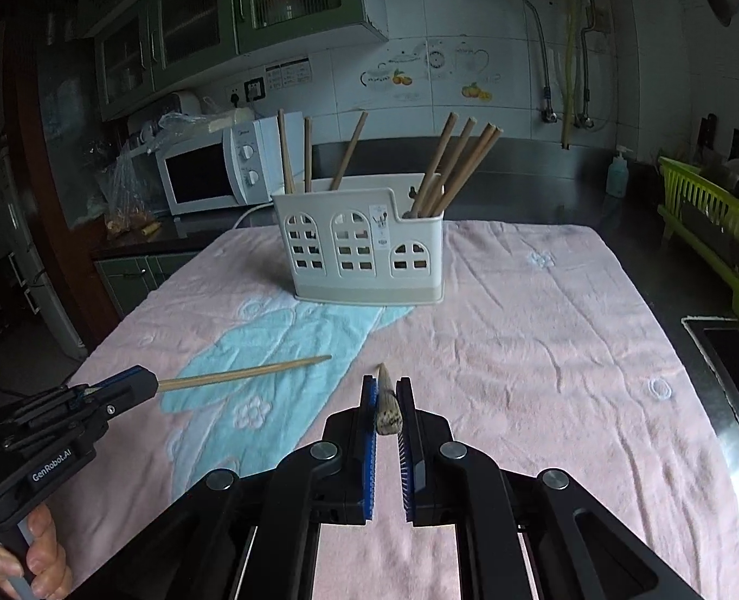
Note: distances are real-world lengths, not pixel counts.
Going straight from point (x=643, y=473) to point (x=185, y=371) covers 47 cm.
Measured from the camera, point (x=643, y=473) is 17 cm away.
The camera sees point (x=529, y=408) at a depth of 25 cm.
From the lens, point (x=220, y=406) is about 30 cm away.
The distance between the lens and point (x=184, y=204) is 97 cm.
